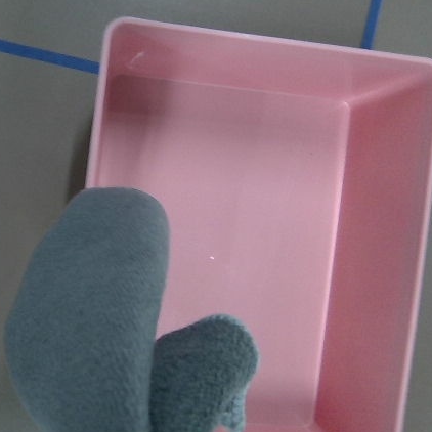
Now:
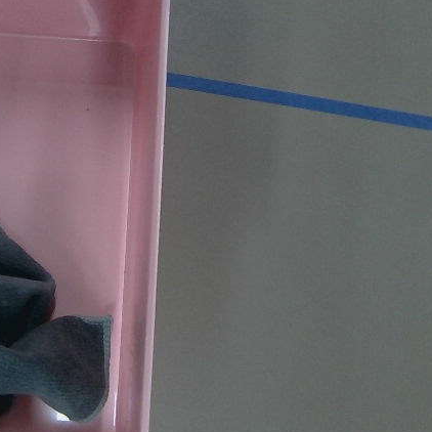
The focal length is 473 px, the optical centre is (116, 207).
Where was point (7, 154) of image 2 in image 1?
[248, 185]
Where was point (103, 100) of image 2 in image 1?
[323, 147]
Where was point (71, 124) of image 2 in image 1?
[297, 165]
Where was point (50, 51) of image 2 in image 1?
[285, 106]
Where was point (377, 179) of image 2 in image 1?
out of view
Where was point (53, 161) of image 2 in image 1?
[282, 193]
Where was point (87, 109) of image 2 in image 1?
[310, 153]
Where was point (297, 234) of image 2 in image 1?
out of view
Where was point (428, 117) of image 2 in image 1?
out of view
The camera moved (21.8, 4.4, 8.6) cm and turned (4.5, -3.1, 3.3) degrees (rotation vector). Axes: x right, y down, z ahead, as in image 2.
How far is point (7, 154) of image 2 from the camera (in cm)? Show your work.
Match in image 1: (248, 185)
Lens distortion: small
Corrected for the turn = (248, 185) rotated by (-4.5, 3.1, -3.3) degrees = (275, 214)
Parallax in x = 275 − 7 = 268 px
Pixels from centre = 275 − 116 = 159 px
Depth = (focal length × move right − pixels from centre × move ahead) / parallax = (473 × 21.8 − 159 × 8.6) / 268 = (10311.4 − 1367.4) / 268 = 8944 / 268 = 33.4 cm
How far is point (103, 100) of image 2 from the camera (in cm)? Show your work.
Match in image 1: (323, 147)
Lens distortion: small
Corrected for the turn = (323, 147) rotated by (-4.5, 3.1, -3.3) degrees = (350, 171)
Parallax in x = 350 − 103 = 247 px
Pixels from centre = 350 − 116 = 234 px
Depth = (focal length × move right − pixels from centre × move ahead) / parallax = (473 × 21.8 − 234 × 8.6) / 247 = (10311.4 − 2012.4) / 247 = 8299 / 247 = 33.6 cm
